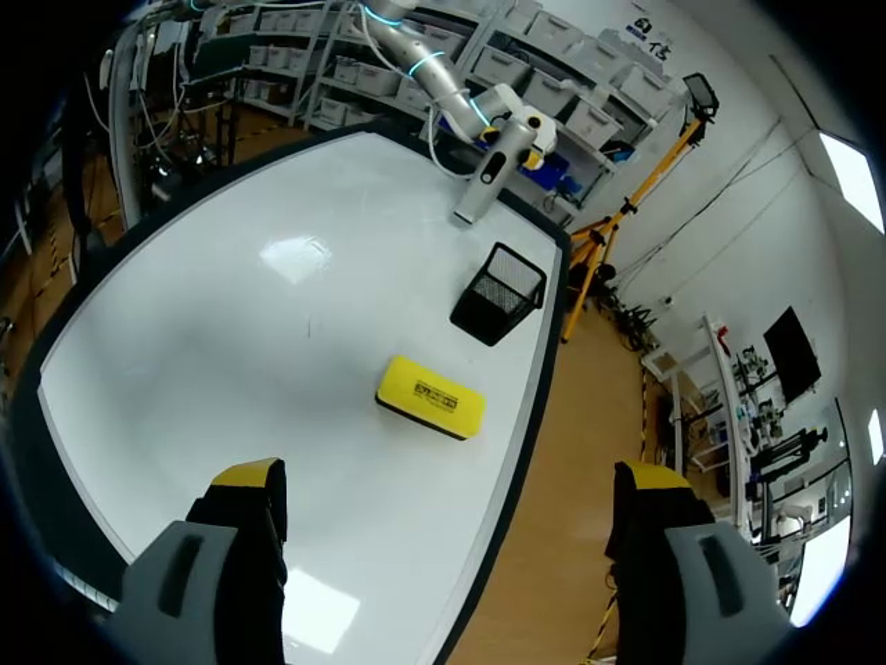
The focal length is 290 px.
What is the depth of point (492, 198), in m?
0.418
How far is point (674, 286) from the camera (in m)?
2.060
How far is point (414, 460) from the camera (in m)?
0.268
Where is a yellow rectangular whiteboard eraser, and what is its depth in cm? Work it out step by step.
Pixel: (422, 395)
Edges: (383, 376), (481, 423)
Span in pixels = √((481 - 383)² + (423 - 376)²) = 109 px
Actual span ≈ 10.8 cm
Distance from the camera = focal length × actual span / span in pixels = 290 × 10.8 / 109 = 28.7 cm
